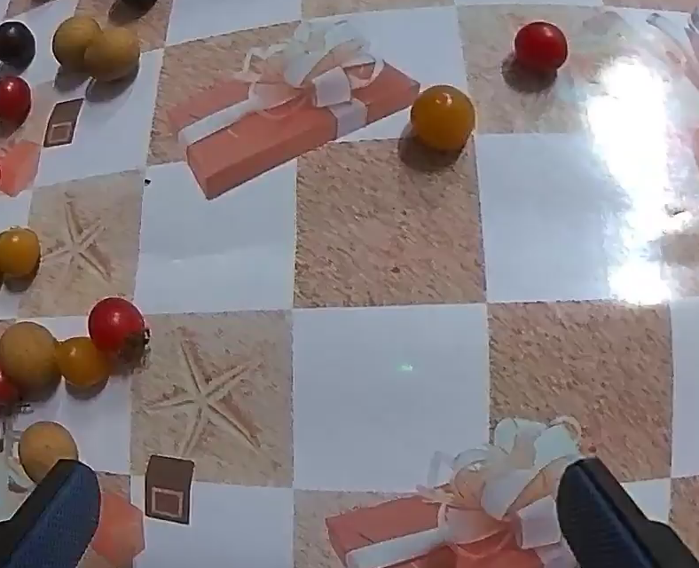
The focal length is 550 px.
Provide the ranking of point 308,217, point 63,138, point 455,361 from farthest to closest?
point 63,138 → point 308,217 → point 455,361

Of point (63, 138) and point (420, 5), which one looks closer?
point (420, 5)

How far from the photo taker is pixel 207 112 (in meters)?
0.217

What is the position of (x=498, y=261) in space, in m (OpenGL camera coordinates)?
(0.051, 0.008, -0.183)

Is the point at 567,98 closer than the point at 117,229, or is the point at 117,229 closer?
the point at 567,98

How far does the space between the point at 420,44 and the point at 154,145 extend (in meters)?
0.119

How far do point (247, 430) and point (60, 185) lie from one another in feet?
0.472

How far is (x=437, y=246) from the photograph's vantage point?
188 mm

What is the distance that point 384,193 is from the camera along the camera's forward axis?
19.6 cm

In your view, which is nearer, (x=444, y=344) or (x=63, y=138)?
(x=444, y=344)

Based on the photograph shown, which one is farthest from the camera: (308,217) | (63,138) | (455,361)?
(63,138)

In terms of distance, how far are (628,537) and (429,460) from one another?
0.101 m

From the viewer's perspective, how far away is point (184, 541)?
0.181 m

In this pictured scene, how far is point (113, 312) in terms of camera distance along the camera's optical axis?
0.183 metres

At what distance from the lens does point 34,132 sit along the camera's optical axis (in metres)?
0.236

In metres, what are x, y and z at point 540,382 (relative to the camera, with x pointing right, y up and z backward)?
(0.064, -0.032, -0.172)

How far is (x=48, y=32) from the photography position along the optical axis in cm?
25.2

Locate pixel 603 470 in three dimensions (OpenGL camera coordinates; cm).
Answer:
(5.1, -3.6, -9.6)

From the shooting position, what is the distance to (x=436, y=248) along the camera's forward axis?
0.616 ft

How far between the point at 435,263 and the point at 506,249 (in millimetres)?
25

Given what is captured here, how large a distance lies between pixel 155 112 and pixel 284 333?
117 millimetres

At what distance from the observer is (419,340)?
0.597 feet

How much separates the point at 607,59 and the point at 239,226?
0.535ft
